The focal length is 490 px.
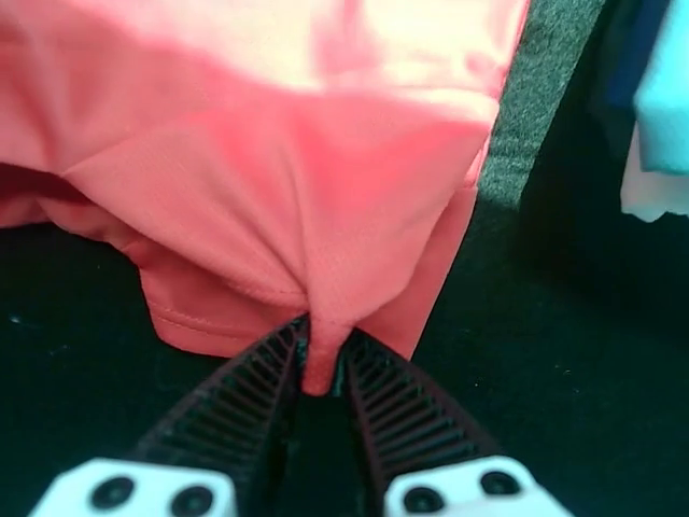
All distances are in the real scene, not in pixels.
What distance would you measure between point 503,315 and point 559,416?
58 millimetres

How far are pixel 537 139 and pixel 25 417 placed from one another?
0.869 ft

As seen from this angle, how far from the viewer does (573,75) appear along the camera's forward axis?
19.2 centimetres

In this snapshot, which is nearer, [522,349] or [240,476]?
[240,476]

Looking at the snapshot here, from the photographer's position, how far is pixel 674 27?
124 mm

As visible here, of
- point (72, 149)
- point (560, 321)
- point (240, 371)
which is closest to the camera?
point (240, 371)

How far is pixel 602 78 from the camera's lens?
0.19m

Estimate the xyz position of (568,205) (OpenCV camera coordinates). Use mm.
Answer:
(96, -19, 205)

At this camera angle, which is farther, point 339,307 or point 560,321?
point 560,321

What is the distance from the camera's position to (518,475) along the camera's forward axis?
0.08 m

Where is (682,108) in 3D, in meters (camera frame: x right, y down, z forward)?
(0.086, -0.036, 0.122)

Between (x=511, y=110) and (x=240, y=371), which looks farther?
(x=511, y=110)

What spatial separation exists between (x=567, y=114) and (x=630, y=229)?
56mm

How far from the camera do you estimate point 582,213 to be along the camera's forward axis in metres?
0.20

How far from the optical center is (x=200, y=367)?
0.23 metres

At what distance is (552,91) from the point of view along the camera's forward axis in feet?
0.64

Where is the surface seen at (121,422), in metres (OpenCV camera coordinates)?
(-0.104, 0.082, 0.234)

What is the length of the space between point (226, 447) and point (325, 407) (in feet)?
0.49

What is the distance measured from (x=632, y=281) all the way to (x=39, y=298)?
261 mm

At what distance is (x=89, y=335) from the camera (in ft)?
0.73

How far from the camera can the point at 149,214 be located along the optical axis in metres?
0.15

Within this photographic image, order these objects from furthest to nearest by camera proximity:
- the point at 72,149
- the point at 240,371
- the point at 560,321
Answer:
the point at 560,321 > the point at 72,149 > the point at 240,371

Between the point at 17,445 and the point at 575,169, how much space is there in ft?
0.94
